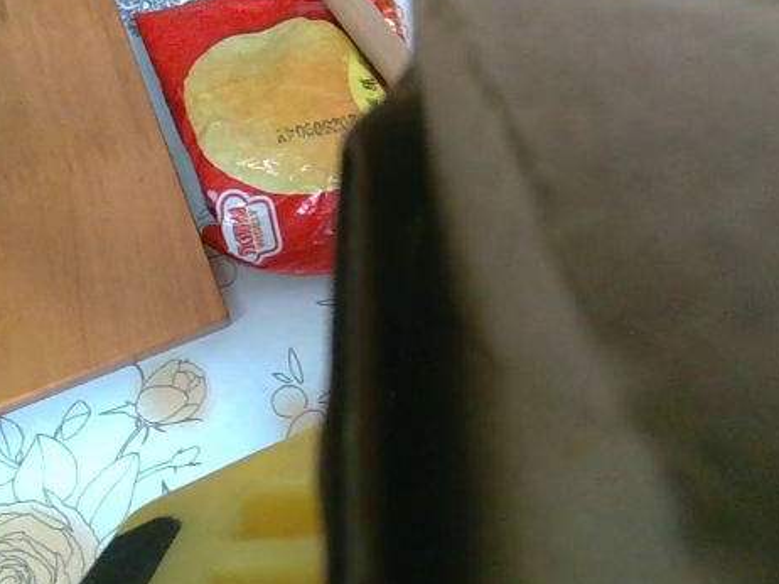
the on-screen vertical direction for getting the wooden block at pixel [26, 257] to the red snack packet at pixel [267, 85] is up
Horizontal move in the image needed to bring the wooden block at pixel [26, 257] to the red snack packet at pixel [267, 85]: right.
